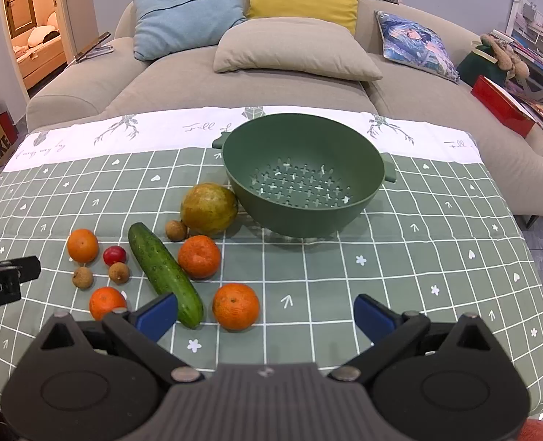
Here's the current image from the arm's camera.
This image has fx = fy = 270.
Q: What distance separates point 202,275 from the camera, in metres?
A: 0.283 metres
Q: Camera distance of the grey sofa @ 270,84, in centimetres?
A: 62.5 centimetres
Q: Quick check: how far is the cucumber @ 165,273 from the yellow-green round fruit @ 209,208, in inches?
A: 3.4 inches
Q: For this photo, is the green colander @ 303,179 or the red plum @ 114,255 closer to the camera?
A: the red plum
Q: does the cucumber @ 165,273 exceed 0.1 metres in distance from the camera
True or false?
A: true
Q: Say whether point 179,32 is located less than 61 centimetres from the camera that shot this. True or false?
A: false
